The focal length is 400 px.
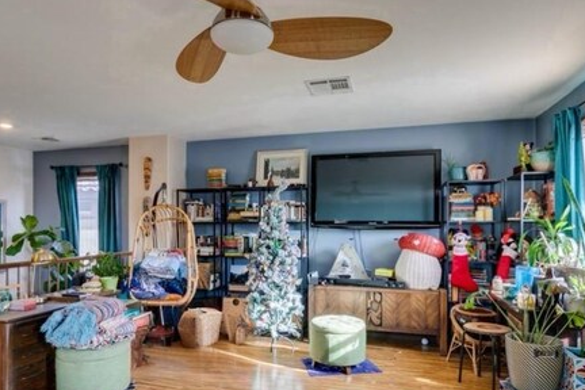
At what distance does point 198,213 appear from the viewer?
16.8 feet

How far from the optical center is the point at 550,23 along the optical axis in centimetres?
243

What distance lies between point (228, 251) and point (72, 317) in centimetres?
241

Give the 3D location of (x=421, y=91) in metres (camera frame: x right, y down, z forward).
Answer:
(1.12, -0.89, 3.60)

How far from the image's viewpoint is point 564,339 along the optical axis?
8.83 feet

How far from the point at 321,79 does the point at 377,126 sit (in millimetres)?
1823

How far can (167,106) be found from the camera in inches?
154

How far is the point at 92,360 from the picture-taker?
8.76ft

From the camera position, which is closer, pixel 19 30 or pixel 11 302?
pixel 19 30

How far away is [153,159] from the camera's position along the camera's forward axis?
16.8 ft

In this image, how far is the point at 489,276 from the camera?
448cm

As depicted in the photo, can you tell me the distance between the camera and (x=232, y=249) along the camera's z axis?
4.98 meters

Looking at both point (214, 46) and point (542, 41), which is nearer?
point (214, 46)

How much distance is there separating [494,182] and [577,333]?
6.61 ft

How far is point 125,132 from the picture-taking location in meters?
4.90

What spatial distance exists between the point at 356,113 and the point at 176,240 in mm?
2741

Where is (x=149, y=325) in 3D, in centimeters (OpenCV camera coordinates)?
(-153, 140, 406)

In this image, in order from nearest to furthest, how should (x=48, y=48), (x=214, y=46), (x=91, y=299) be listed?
(x=214, y=46) → (x=48, y=48) → (x=91, y=299)

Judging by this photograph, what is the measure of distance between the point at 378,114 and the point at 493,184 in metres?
1.61

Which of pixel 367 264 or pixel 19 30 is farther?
pixel 367 264

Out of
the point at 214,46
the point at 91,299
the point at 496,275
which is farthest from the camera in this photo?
the point at 496,275

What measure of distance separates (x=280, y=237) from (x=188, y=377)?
5.38ft

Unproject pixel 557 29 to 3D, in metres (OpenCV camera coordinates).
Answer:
(1.55, -0.96, 2.50)
